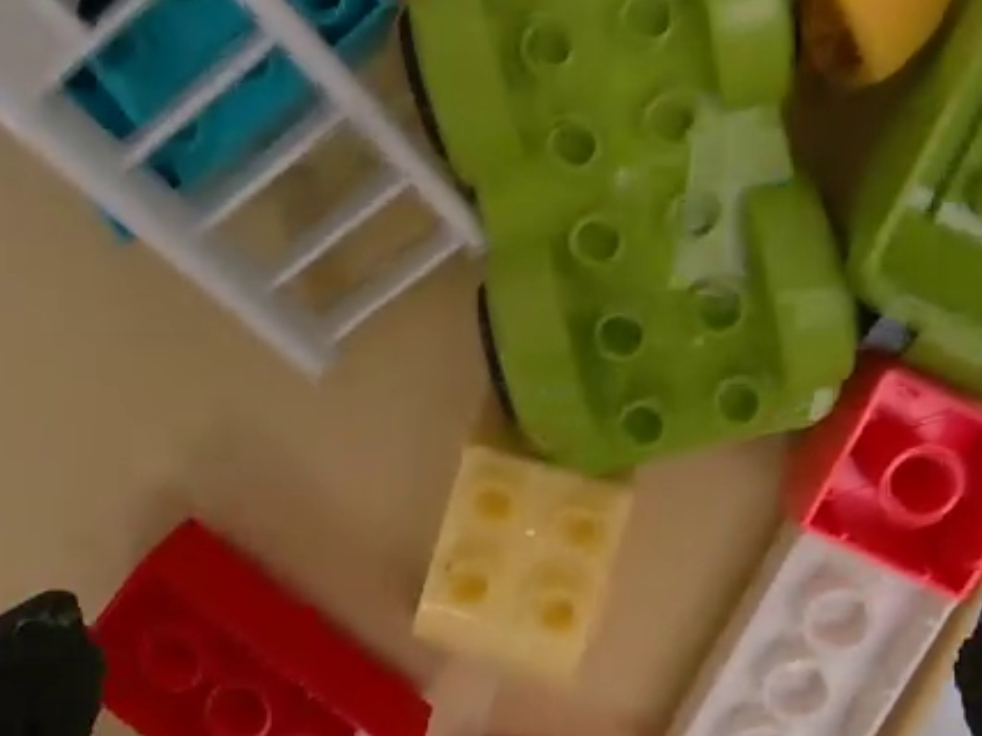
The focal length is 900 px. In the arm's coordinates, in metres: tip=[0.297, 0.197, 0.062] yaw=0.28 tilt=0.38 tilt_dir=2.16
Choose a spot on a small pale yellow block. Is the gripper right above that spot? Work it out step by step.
Small pale yellow block: at (525, 557)
Going straight down, the gripper lands at: (571, 473)
Offset right in the picture: about -0.008 m
Offset up in the picture: about -0.016 m
Picture right, in the arm's axes = (cos(yaw), sin(yaw)) = (cos(0.28), sin(0.28)) = (0.961, 0.276)
Picture up, in the arm's axes = (-sin(yaw), cos(yaw)) = (-0.276, 0.961)
Move = offset right * picture right + offset up * picture up = -0.008 * (0.961, 0.276) + (-0.016) * (-0.276, 0.961) = (-0.003, -0.018) m
Target = tip + move = (0.297, 0.197) + (-0.003, -0.018) = (0.294, 0.179) m
Length of the move = sqrt((-0.003)^2 + (-0.018)^2) = 0.018 m
Lined up (within 0.02 m)? 0.018 < 0.02, so yes
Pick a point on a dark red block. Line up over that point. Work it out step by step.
Dark red block: at (261, 693)
Going straight down, the gripper lands at: (571, 473)
Offset right in the picture: about -0.060 m
Offset up in the picture: about -0.044 m
Picture right, in the arm's axes = (cos(yaw), sin(yaw)) = (cos(0.28), sin(0.28)) = (0.961, 0.276)
Picture up, in the arm's axes = (-sin(yaw), cos(yaw)) = (-0.276, 0.961)
Move = offset right * picture right + offset up * picture up = -0.060 * (0.961, 0.276) + (-0.044) * (-0.276, 0.961) = (-0.046, -0.059) m
Target = tip + move = (0.297, 0.197) + (-0.046, -0.059) = (0.251, 0.138) m
Length of the move = sqrt((-0.046)^2 + (-0.059)^2) = 0.075 m
Lined up already (within 0.02 m)? 0.075 >= 0.02, so no
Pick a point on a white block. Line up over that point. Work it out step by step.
White block: at (771, 693)
Going straight down, the gripper lands at: (571, 473)
Offset right in the picture: about 0.039 m
Offset up in the picture: about -0.046 m
Picture right, in the arm's axes = (cos(yaw), sin(yaw)) = (cos(0.28), sin(0.28)) = (0.961, 0.276)
Picture up, in the arm's axes = (-sin(yaw), cos(yaw)) = (-0.276, 0.961)
Move = offset right * picture right + offset up * picture up = 0.039 * (0.961, 0.276) + (-0.046) * (-0.276, 0.961) = (0.050, -0.033) m
Target = tip + move = (0.297, 0.197) + (0.050, -0.033) = (0.347, 0.164) m
Length of the move = sqrt(0.050^2 + (-0.033)^2) = 0.060 m
Lined up already (within 0.02 m)? 0.060 >= 0.02, so no
